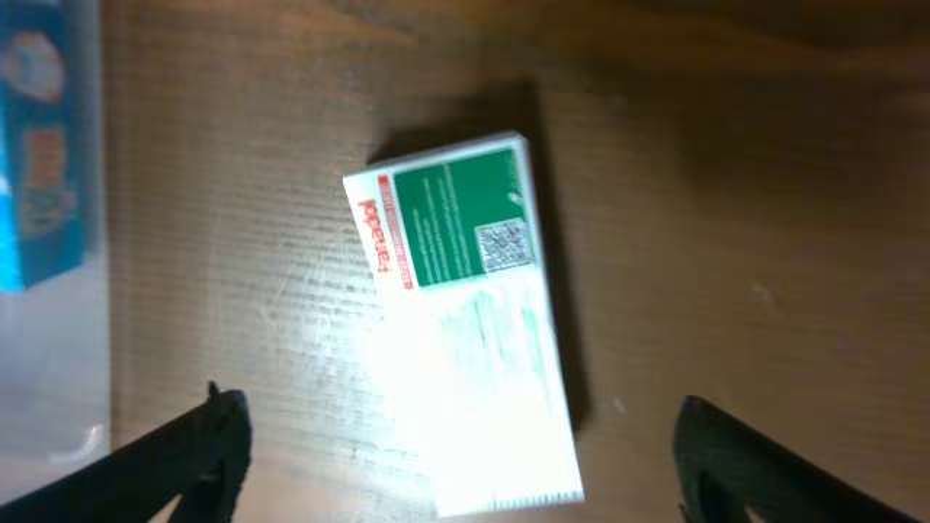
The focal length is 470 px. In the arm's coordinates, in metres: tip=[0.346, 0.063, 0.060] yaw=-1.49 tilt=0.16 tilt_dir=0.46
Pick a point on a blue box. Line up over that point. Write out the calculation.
Blue box: pixel (39, 164)
Spot straight below the gripper: (470, 329)
Error right in the image ≈ -0.135 m
Error up in the image ≈ 0.046 m
Image right, in the arm's axes = (cos(yaw), sin(yaw)) = (cos(-1.49), sin(-1.49)) = (0.081, -0.997)
Image up, in the arm's axes = (-sin(yaw), cos(yaw)) = (0.997, 0.081)
Move = error right × image right + error up × image up = -0.135 × (0.081, -0.997) + 0.046 × (0.997, 0.081) = (0.035, 0.138) m
New position = tip + move = (0.346, 0.063) + (0.035, 0.138) = (0.381, 0.201) m
Distance to move = √(0.035² + 0.138²) = 0.142 m
Lined up before the move (within 0.02 m)? 0.142 ≥ 0.02, so no
